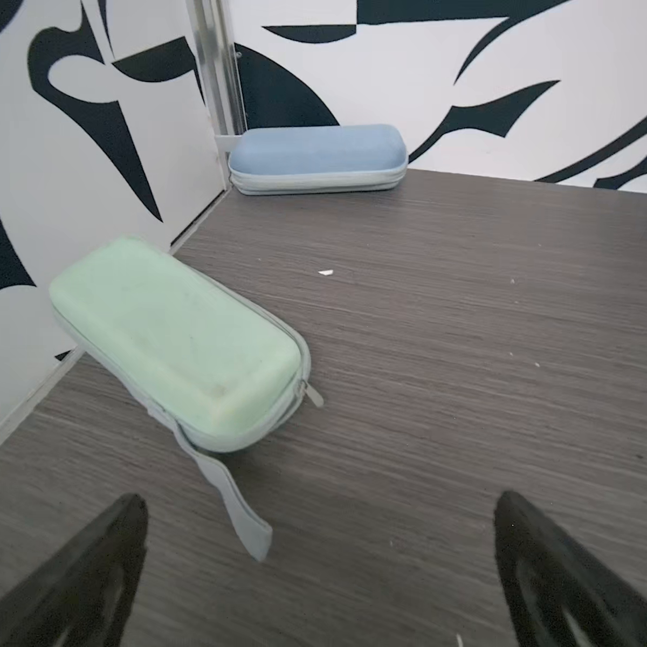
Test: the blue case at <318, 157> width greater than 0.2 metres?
no
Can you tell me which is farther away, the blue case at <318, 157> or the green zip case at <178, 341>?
The blue case is the farther one.
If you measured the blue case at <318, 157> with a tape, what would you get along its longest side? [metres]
I'd guess 0.178 metres.
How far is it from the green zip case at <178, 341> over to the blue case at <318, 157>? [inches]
It comes to 9.5 inches.
